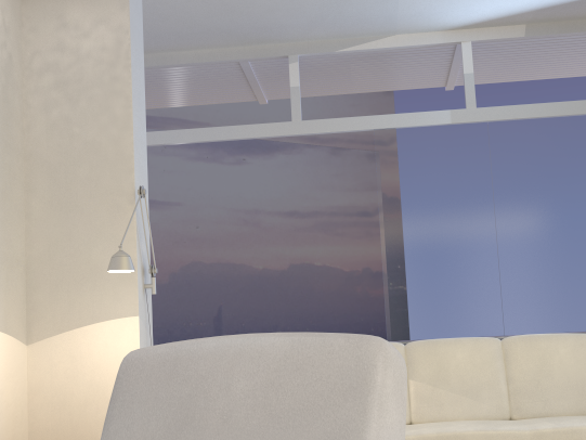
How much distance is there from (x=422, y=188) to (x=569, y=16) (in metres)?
1.94

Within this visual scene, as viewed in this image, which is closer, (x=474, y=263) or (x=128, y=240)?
(x=128, y=240)

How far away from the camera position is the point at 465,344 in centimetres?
576

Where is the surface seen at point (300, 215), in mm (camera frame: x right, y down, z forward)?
(114, -73, 14593)

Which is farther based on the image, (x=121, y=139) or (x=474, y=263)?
(x=474, y=263)

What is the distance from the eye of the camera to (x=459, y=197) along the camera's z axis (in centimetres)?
838

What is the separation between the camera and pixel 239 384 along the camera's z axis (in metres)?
1.94

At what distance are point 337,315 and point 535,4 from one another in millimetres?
7570

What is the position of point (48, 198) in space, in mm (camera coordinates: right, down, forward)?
(-1535, -132, 6004)

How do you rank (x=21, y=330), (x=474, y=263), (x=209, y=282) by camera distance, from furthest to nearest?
(x=209, y=282)
(x=474, y=263)
(x=21, y=330)

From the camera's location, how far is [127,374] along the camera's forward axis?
82.3 inches

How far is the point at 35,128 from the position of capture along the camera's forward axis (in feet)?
19.9

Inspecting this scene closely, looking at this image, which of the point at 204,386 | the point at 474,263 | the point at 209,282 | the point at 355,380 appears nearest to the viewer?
the point at 355,380

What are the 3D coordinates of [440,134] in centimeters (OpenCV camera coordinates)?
(129, -75, 847)

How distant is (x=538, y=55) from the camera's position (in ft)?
30.0

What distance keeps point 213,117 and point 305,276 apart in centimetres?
277

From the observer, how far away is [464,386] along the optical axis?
222 inches

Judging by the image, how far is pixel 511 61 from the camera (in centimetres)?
929

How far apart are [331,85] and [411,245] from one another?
2221mm

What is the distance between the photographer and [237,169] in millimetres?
14059

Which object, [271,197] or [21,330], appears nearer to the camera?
[21,330]

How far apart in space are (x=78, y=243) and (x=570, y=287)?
4342 mm

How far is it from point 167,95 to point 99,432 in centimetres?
481
